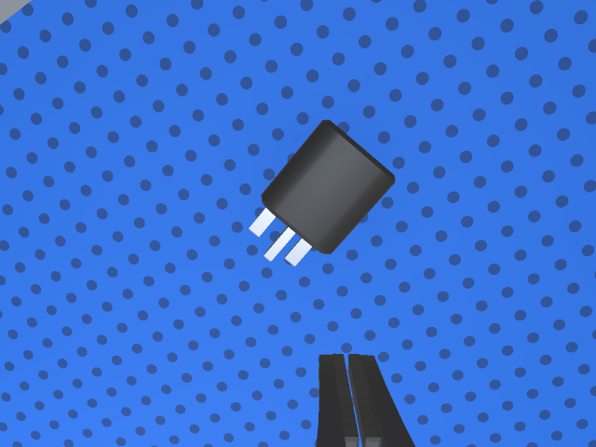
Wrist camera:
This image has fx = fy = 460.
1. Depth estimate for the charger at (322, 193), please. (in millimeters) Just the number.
184
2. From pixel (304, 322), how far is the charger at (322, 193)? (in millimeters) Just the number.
82
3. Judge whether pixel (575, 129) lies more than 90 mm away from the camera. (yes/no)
Yes.
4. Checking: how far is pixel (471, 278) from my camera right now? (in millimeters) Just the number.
228
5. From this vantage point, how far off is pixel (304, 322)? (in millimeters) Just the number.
237
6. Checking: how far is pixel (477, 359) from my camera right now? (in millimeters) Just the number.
237
